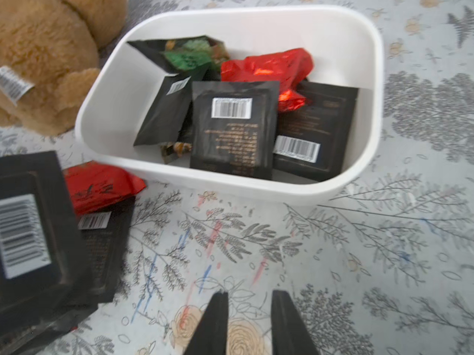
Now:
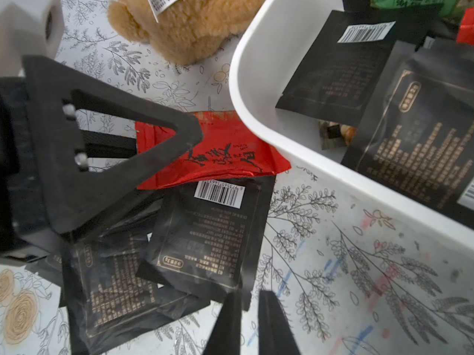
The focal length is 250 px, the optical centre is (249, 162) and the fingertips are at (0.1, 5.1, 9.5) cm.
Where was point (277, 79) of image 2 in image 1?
[130, 126]
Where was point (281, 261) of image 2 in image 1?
[149, 251]
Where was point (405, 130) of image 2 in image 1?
[209, 134]
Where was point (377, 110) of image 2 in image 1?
[196, 127]
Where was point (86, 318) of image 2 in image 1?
out of view
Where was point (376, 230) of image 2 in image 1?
[206, 204]
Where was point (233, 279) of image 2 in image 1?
[100, 281]
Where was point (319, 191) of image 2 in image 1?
[170, 192]
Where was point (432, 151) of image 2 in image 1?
[222, 143]
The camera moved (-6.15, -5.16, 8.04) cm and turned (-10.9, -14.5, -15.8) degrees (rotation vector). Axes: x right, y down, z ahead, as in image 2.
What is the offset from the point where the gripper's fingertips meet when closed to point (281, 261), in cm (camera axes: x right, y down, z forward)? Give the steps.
In image 1: (149, 251)
Lens distortion: small
Corrected for the turn = (149, 251) rotated by (10.9, 14.5, 15.8) degrees = (207, 178)
Parallax in y = 178 - 261 = -83 px
Pixels from centre = 178 - 162 = 16 px
Depth = (focal length * move down - pixels from centre * move ahead) / parallax = (250 * (-5.16) - 16 * 8.04) / (-83) = (-1290 - 128.64) / (-83) = -1418.64 / (-83) = 17.1 cm
Right of the camera ~ 2.2 cm
Down from the camera ~ 6.3 cm
From the fingertips = (right, down, depth) - fingertips = (2.2, 6.3, 17.1) - (0.1, 5.1, 9.5) = (2.1, 1.2, 7.6) cm
Between the fingers? no
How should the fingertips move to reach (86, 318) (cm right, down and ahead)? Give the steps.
In image 1: out of view, so can't triangulate
Depth by eye ~ 16.4 cm
Right of the camera ~ -10.7 cm
Down from the camera ~ 9.5 cm
From the fingertips = (right, down, depth) - fingertips = (-10.7, 9.5, 16.4) - (0.1, 5.1, 9.5) = (-10.8, 4.4, 6.9) cm
Between the fingers? no
